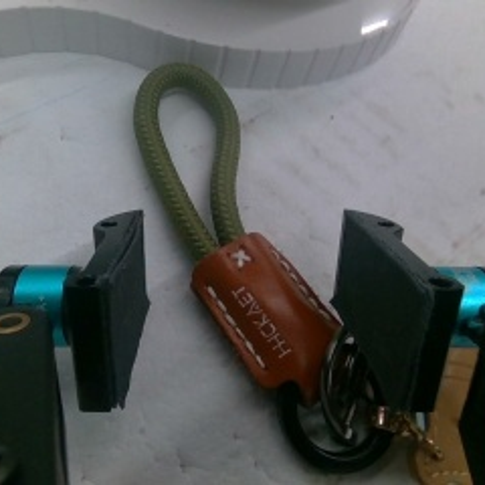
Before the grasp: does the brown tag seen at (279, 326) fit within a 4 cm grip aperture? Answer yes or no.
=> yes
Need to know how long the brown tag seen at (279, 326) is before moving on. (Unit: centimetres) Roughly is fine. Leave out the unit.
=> 4
